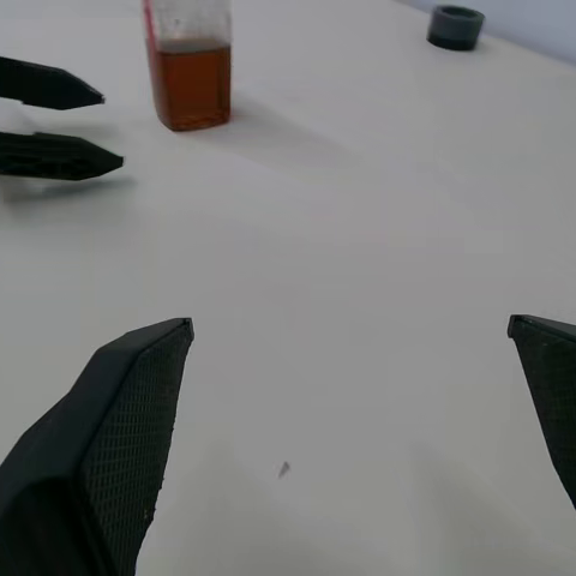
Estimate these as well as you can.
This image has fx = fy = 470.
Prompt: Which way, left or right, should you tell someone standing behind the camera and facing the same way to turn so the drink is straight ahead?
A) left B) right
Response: A)

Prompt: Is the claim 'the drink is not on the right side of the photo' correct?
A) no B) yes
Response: B)

